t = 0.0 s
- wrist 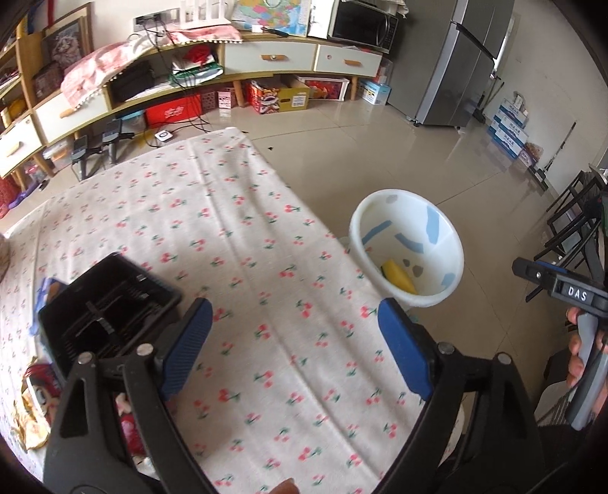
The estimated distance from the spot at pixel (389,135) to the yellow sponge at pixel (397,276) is 1011mm.
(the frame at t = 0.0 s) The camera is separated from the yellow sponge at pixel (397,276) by 401mm.
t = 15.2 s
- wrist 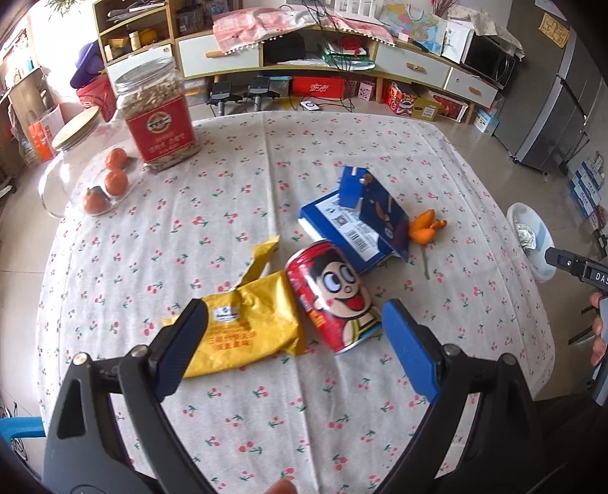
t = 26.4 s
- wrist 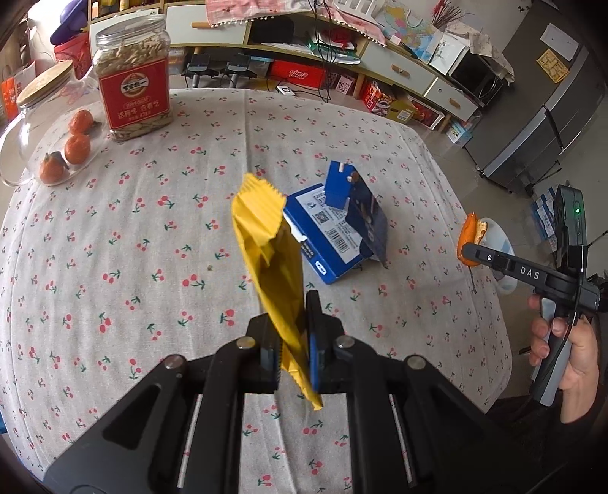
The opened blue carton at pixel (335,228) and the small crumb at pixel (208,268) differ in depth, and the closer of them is the small crumb.
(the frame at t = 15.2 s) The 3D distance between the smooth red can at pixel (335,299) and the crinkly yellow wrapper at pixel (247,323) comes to 76mm.
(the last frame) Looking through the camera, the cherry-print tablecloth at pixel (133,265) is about 168mm away.
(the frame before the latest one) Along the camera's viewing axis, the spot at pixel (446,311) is 208mm out.
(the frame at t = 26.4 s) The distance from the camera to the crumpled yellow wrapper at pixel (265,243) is 73mm.
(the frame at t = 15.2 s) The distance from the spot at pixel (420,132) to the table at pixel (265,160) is 320mm.
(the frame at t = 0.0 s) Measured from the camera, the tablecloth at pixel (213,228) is 252mm away.
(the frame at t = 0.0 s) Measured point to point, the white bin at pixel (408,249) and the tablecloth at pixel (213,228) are 360mm apart.
